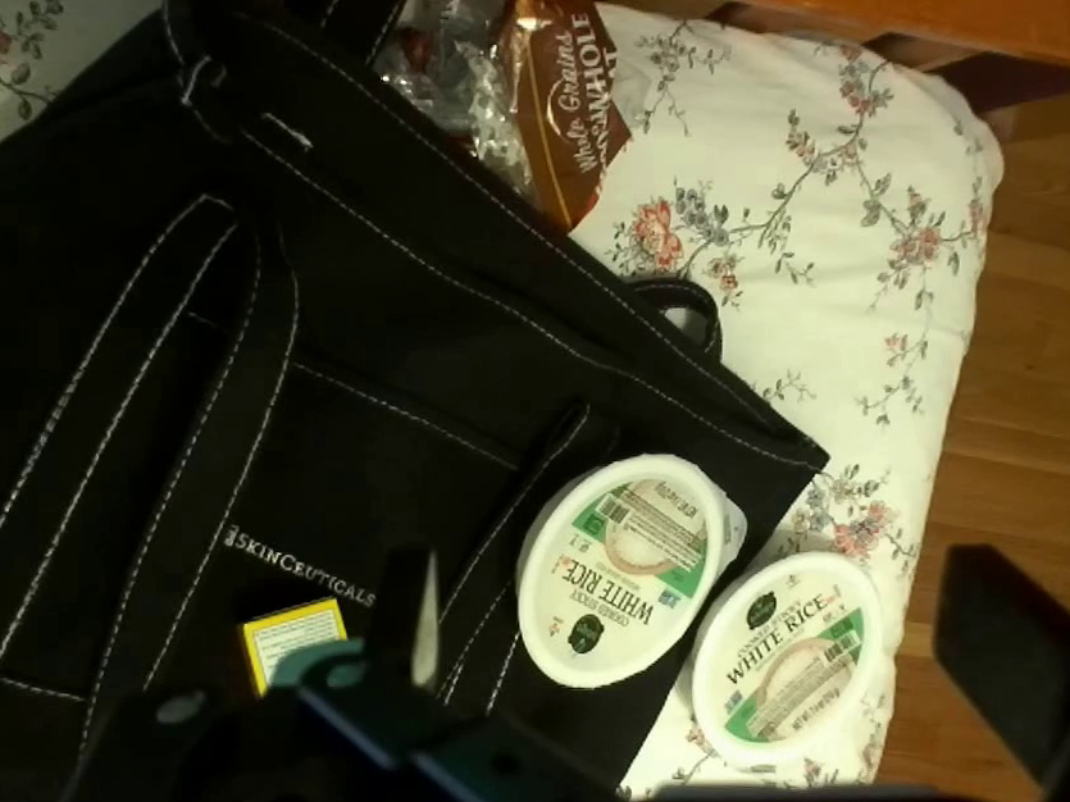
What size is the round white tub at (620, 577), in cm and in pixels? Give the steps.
Real span ≈ 13.5 cm
Edge pixels: (550, 678), (682, 459)
Span in pixels = √((682 - 550)² + (678 - 459)²) = 256 px
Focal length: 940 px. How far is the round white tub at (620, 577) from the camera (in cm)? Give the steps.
Depth = focal length · real span / span in pixels = 940 · 13.5 / 256 = 49.6 cm
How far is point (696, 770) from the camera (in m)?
0.579
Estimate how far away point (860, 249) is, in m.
0.537
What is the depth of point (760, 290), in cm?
52.6
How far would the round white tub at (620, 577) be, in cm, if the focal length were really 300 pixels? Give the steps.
Depth = focal length · real span / span in pixels = 300 · 13.5 / 256 = 15.8 cm
